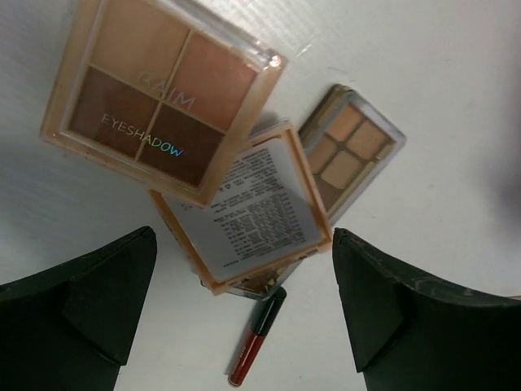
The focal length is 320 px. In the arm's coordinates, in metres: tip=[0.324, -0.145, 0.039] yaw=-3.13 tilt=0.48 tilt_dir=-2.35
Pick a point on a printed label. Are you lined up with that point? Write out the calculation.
Printed label: pixel (245, 208)
Where the gripper would land: (240, 230)
Gap right in the image: about 0.003 m
Gap up in the image: about 0.012 m
Image right, in the arm's axes = (cos(yaw), sin(yaw)) = (cos(-3.13), sin(-3.13)) = (-1.000, -0.012)
Image up, in the arm's axes = (-sin(yaw), cos(yaw)) = (0.012, -1.000)
Move = gap right * image right + gap up * image up = 0.003 * (-1.000, -0.012) + 0.012 * (0.012, -1.000) = (-0.003, -0.012) m
New position = tip + move = (0.324, -0.145) + (-0.003, -0.012) = (0.321, -0.157) m
Distance to move = sqrt((-0.003)^2 + (-0.012)^2) = 0.012 m
Lined up (within 0.02 m)? 0.012 < 0.02, so yes
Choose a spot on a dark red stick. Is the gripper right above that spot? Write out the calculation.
Dark red stick: pixel (256, 337)
Where the gripper would land: (240, 230)
Gap right in the image: about 0.016 m
Gap up in the image: about -0.116 m
Image right, in the arm's axes = (cos(yaw), sin(yaw)) = (cos(-3.13), sin(-3.13)) = (-1.000, -0.012)
Image up, in the arm's axes = (-sin(yaw), cos(yaw)) = (0.012, -1.000)
Move = gap right * image right + gap up * image up = 0.016 * (-1.000, -0.012) + (-0.116) * (0.012, -1.000) = (-0.017, 0.116) m
New position = tip + move = (0.324, -0.145) + (-0.017, 0.116) = (0.307, -0.029) m
Distance to move = sqrt((-0.017)^2 + 0.116^2) = 0.117 m
Lined up (within 0.02 m)? 0.117 >= 0.02, so no
